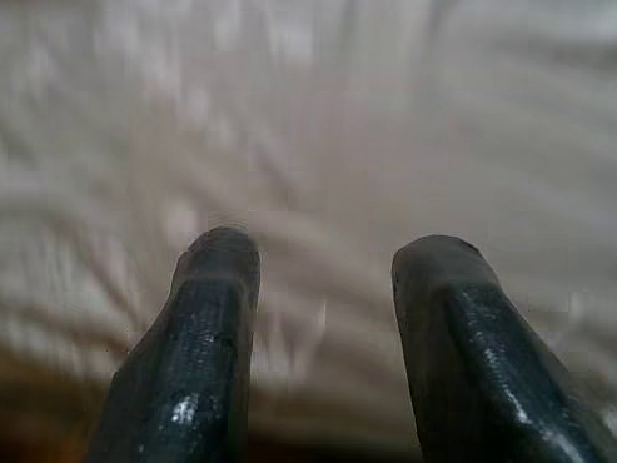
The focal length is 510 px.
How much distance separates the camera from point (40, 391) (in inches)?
11.83

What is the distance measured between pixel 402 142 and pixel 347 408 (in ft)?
0.534

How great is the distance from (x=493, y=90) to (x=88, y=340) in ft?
0.964

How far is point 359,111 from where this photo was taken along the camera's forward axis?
322 millimetres

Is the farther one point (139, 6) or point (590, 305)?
point (139, 6)

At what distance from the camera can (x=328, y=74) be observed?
32.9 centimetres

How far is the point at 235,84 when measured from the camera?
1.063 ft

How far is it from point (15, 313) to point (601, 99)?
384 millimetres

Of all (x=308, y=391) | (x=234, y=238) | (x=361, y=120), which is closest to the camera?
(x=234, y=238)

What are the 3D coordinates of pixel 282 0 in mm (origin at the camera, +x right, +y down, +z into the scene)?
(-18, -158, 345)

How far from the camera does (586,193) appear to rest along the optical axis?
1.012ft

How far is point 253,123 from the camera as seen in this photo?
0.316m

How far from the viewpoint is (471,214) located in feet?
0.995

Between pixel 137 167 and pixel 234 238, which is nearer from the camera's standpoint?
pixel 234 238

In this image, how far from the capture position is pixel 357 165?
31.1cm

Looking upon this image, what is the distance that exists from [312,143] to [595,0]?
0.227 meters

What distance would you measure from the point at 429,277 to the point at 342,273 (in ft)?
0.691

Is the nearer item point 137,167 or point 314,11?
point 137,167

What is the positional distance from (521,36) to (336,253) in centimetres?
19.8

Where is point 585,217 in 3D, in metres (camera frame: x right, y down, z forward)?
(0.164, -0.009, 0.304)

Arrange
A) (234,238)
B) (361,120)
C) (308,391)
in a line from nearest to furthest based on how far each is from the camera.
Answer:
(234,238) → (308,391) → (361,120)

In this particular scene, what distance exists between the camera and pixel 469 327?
0.066 meters

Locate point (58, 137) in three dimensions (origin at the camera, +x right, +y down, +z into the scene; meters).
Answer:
(-0.156, -0.059, 0.309)
